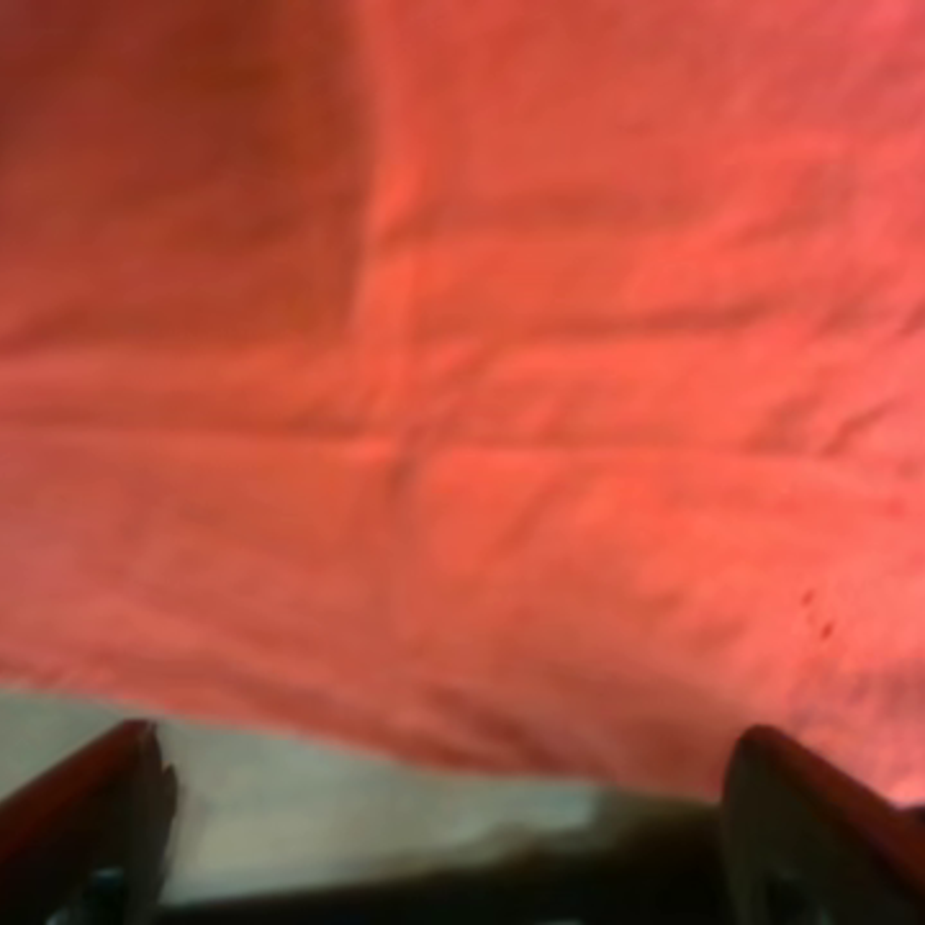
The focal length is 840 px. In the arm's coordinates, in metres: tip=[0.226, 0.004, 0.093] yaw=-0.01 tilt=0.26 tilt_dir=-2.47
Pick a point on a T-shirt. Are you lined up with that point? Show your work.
T-shirt: at (507, 386)
Where the gripper would land: (548, 355)
Gap right in the image ≈ -0.009 m
Gap up in the image ≈ -0.008 m
Image right, in the arm's axes = (cos(yaw), sin(yaw)) = (cos(-0.01), sin(-0.01)) = (1.000, -0.010)
Image up, in the arm's axes = (-sin(yaw), cos(yaw)) = (0.010, 1.000)
Move = gap right × image right + gap up × image up = -0.009 × (1.000, -0.010) + (-0.008) × (0.010, 1.000) = (-0.009, -0.008) m
New position = tip + move = (0.226, 0.004) + (-0.009, -0.008) = (0.217, -0.004) m
Length of the move = √((-0.009)² + (-0.008)²) = 0.012 m
Lined up (within 0.02 m)? 0.012 < 0.02, so yes
